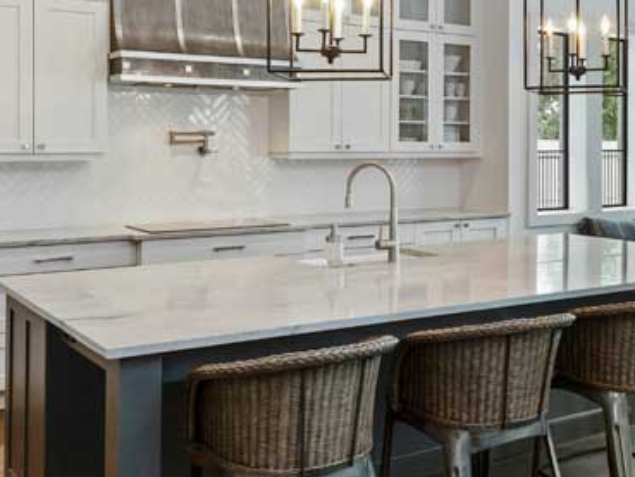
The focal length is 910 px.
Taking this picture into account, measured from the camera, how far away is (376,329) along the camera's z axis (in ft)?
10.1

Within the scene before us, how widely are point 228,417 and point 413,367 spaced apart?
64 cm

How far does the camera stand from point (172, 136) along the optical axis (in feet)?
18.7

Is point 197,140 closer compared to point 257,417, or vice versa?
point 257,417

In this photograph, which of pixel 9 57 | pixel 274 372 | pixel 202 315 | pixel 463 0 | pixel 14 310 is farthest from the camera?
pixel 463 0

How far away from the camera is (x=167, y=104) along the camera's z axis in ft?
18.8

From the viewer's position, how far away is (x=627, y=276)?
336 cm

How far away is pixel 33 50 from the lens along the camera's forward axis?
5.02m

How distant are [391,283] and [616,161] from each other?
5.06m

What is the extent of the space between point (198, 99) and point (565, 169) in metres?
3.19

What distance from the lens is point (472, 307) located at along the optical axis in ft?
9.34

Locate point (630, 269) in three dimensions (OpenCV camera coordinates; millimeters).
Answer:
(1245, 124, 3532)

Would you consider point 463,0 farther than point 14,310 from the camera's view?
Yes

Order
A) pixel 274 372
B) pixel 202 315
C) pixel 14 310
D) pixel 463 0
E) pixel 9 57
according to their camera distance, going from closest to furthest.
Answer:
pixel 274 372
pixel 202 315
pixel 14 310
pixel 9 57
pixel 463 0

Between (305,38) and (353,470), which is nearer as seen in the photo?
(353,470)

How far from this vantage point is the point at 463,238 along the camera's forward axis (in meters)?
6.19

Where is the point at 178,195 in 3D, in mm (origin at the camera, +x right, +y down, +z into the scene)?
(-864, -280, 5796)

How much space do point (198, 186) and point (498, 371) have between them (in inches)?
139

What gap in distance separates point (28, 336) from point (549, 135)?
513 centimetres

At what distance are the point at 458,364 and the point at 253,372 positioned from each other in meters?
0.67

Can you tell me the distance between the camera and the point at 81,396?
3036mm

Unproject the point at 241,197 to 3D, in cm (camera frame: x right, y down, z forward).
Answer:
(-49, -28, 601)

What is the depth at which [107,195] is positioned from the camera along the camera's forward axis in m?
5.57
